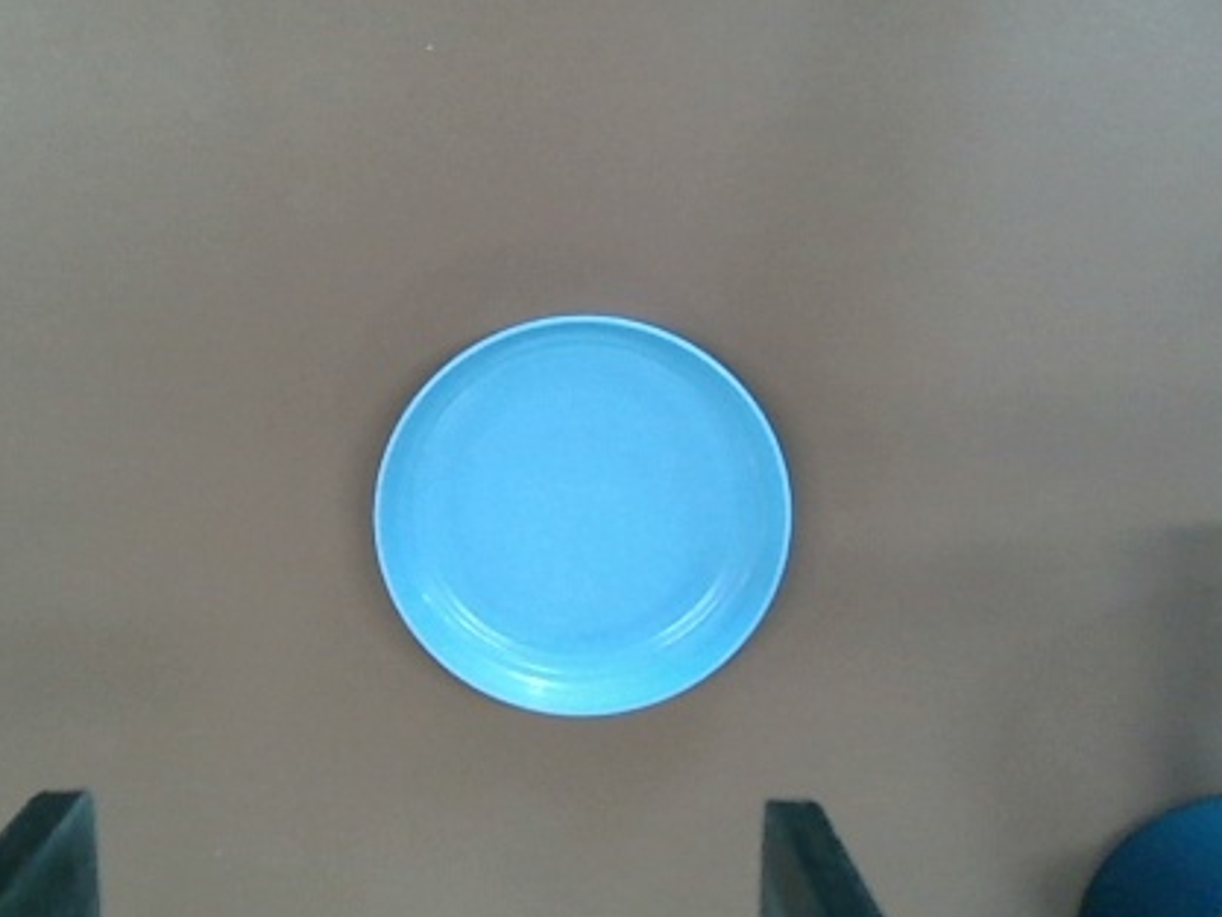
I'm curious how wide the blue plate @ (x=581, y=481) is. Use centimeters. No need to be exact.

~20 centimetres

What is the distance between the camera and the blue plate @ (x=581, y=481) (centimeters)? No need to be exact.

~56 centimetres

